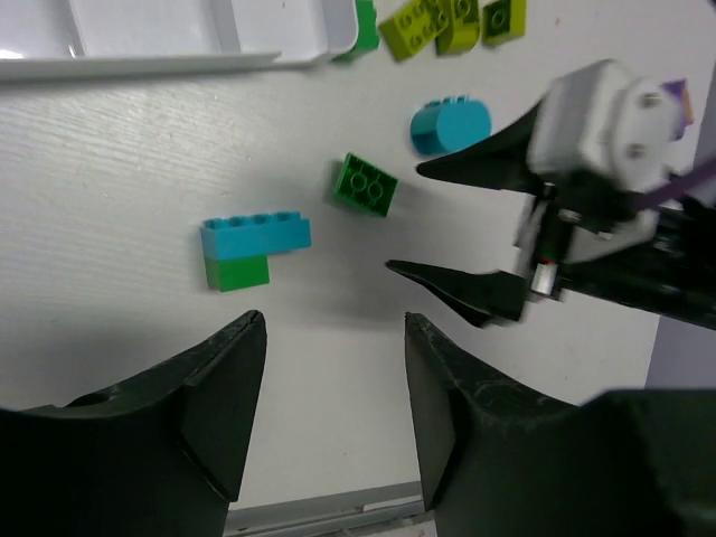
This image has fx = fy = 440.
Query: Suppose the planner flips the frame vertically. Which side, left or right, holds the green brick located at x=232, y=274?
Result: Left.
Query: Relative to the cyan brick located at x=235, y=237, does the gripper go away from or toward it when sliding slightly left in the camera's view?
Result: Toward.
